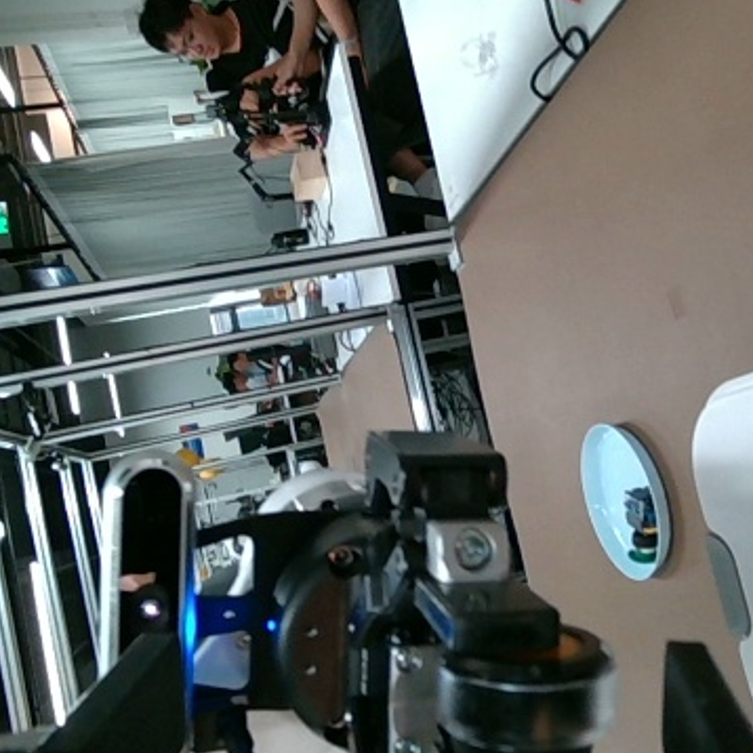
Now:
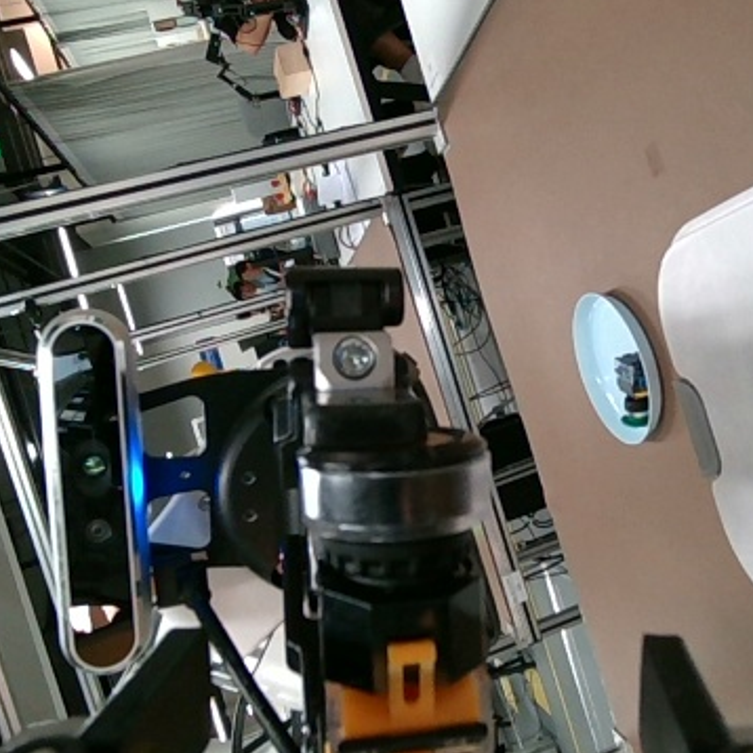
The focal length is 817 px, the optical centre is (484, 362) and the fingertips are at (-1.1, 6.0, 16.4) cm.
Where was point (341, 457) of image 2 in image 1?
[477, 664]
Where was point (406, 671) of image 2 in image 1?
out of view
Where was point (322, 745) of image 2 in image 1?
out of view
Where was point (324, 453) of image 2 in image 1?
[462, 658]
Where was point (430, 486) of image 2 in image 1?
[564, 700]
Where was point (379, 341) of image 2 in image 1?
[494, 533]
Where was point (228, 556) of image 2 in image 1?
[267, 700]
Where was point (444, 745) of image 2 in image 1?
out of view
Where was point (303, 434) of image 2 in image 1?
[432, 628]
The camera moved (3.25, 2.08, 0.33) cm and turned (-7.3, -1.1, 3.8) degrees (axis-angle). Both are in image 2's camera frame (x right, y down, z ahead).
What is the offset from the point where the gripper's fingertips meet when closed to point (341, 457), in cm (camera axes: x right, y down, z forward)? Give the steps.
Same point in image 1: (477, 664)
Lens distortion: small
Corrected for the turn = (477, 664) rotated by (7.3, 1.1, -3.8) degrees = (509, 550)
Disparity in x = 509 - 341 = 168 px
Pixels from centre = 509 - 484 = 25 px
Depth = (focal length × move right - pixels from centre × move ahead) / disparity = (817 × 3.25 - 25 × 0.33) / 168 = (2655.25 - 8.25) / 168 = 2647 / 168 = 15.8 cm
Right of the camera = (x - centre x) × depth / focal length = (341 - 484) × 15.8 / 817 = -2.8 cm
Down from the camera = (y - centre y) × depth / focal length = (457 - 362) × 15.8 / 817 = 1.8 cm
Offset = (right, down, depth) - fingertips = (-2.8, 1.8, 15.8) - (-1.1, 6.0, 16.4) = (-1.7, -4.2, -0.6) cm
Between the fingers? no
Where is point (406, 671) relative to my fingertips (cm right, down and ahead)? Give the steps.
Same point in image 1: out of view, so can't triangulate
Estimated depth ≈ 16.4 cm
Right of the camera = (x - centre x) × depth / focal length = (406 - 484) × 16.4 / 817 = -1.6 cm
Down from the camera = (y - centre y) × depth / focal length = (671 - 362) × 16.4 / 817 = 6.2 cm
Offset = (right, down, depth) - fingertips = (-1.6, 6.2, 16.4) - (-1.1, 6.0, 16.4) = (-0.5, 0.2, 0.0) cm
Between the fingers? yes
